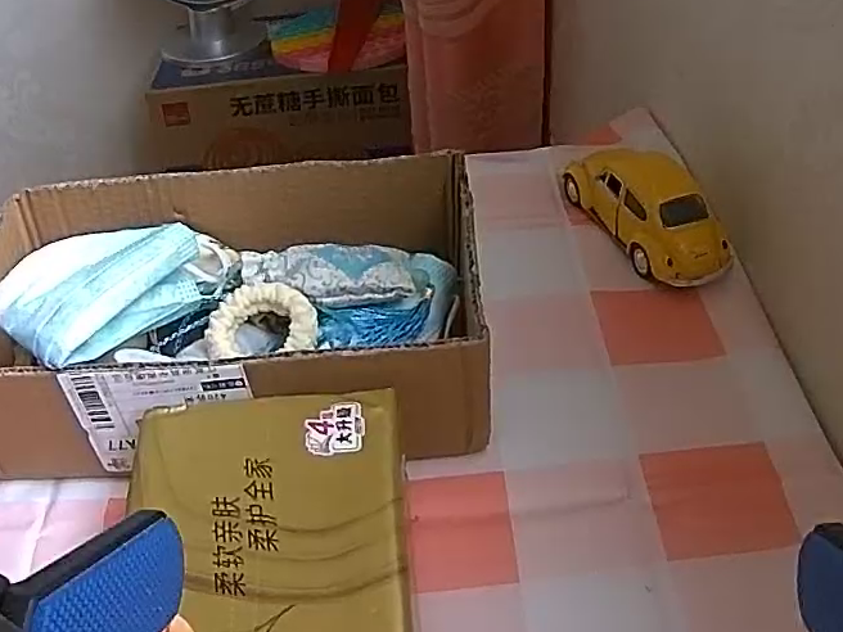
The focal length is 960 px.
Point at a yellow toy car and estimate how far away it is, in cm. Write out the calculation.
Location: (652, 208)
Edge pixels: (619, 244), (690, 175)
Size in pixels = √((690 − 619)² + (244 − 175)²) = 99 px
Physical size ≈ 5.1 cm
Depth = focal length × physical size ÷ size in pixels = 960 × 5.1 ÷ 99 = 49.5 cm
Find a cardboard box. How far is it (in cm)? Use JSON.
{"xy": [16, 411], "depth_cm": 35.0}
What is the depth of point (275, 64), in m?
1.128
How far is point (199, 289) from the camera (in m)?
0.401
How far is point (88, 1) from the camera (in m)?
1.235
